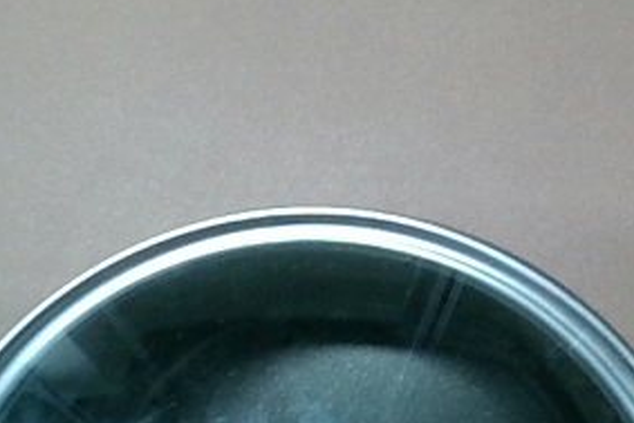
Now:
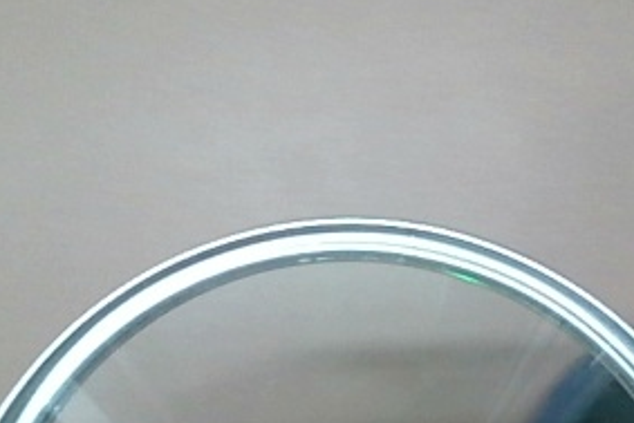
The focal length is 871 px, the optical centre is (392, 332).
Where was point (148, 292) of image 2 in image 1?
moved
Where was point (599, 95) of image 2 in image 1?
out of view
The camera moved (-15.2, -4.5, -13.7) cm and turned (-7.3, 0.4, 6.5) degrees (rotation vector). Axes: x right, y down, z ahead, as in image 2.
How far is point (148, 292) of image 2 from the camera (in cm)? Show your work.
In image 1: it moved, so can't triangulate
Depth by eye ≈ 19.5 cm
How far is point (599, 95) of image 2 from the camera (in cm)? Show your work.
In image 1: out of view, so can't triangulate
Depth by eye ≈ 39.5 cm
